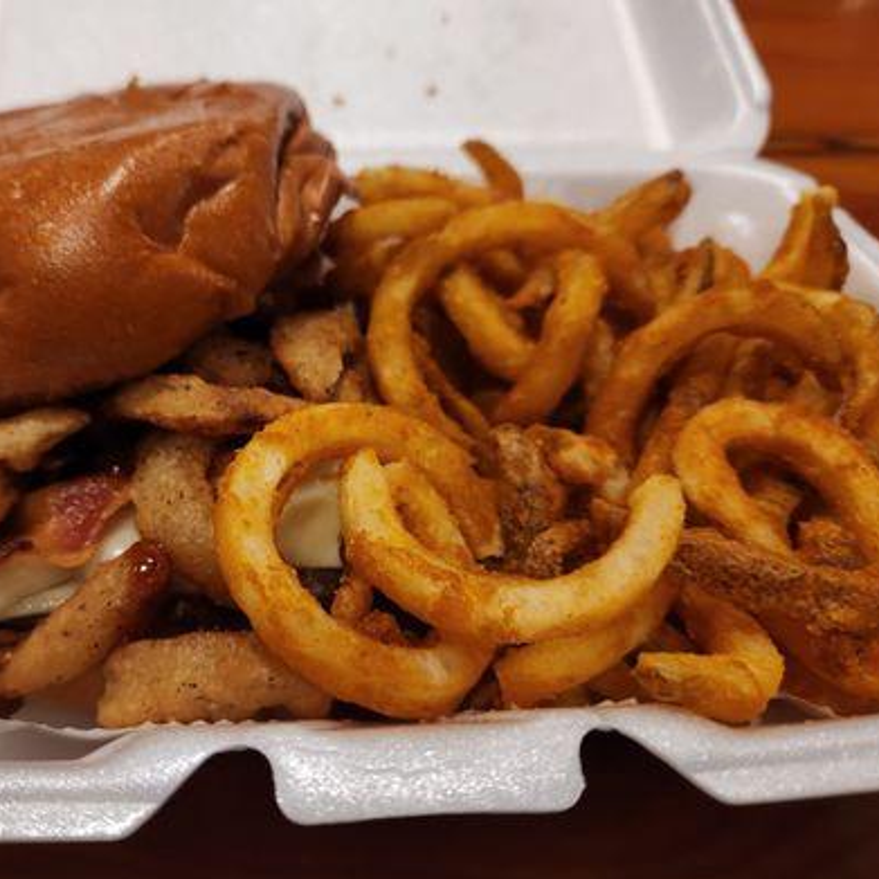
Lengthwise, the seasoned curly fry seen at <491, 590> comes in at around 51 millimetres.
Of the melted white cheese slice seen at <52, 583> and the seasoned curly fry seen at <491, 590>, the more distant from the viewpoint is the melted white cheese slice.
